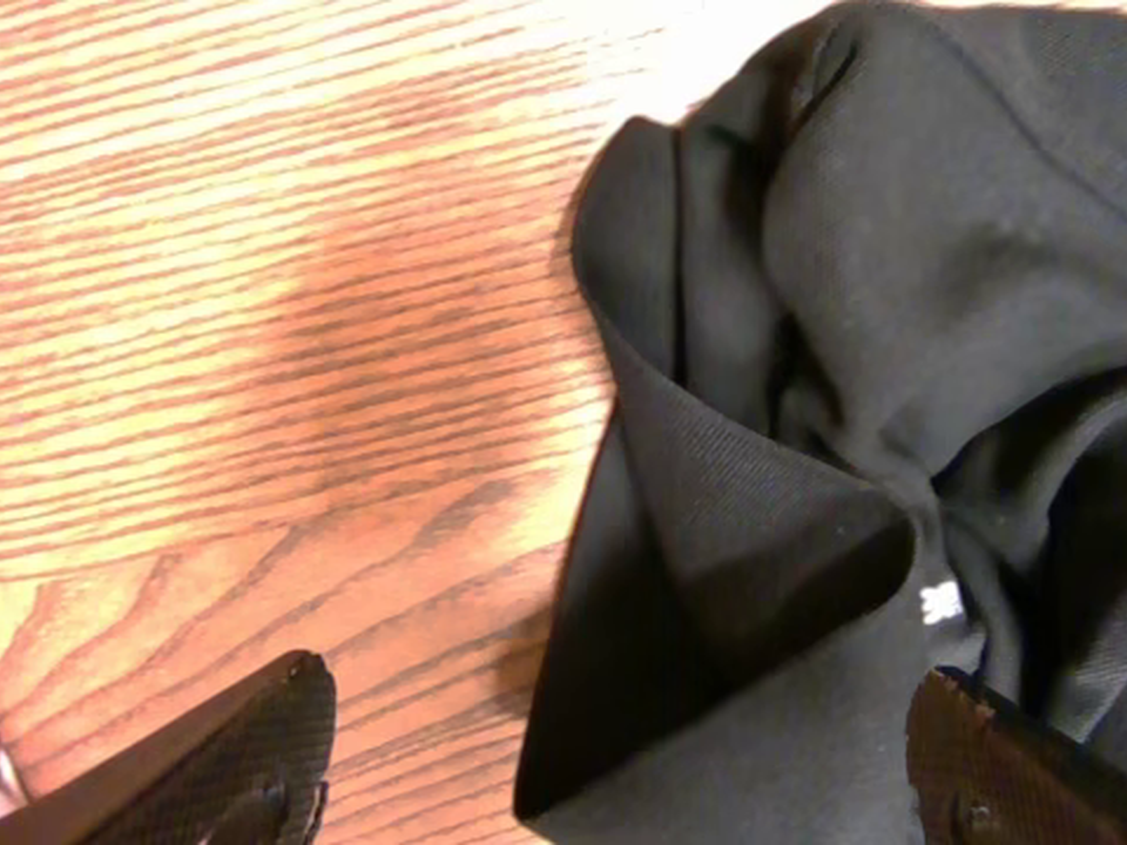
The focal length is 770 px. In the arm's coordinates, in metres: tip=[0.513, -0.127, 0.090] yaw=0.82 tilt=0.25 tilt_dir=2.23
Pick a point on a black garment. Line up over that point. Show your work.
Black garment: pixel (977, 271)
Going straight down, the gripper lands at: (608, 484)
Offset right in the picture: about 0.075 m
Offset up in the picture: about 0.053 m
Picture right, in the arm's axes = (cos(yaw), sin(yaw)) = (cos(0.82), sin(0.82)) = (0.682, 0.731)
Picture up, in the arm's axes = (-sin(yaw), cos(yaw)) = (-0.731, 0.682)
Move = offset right * picture right + offset up * picture up = 0.075 * (0.682, 0.731) + 0.053 * (-0.731, 0.682) = (0.012, 0.091) m
New position = tip + move = (0.513, -0.127) + (0.012, 0.091) = (0.525, -0.036) m
Distance to move = sqrt(0.012^2 + 0.091^2) = 0.092 m
Lined up before the move (within 0.02 m)? 0.092 >= 0.02, so no
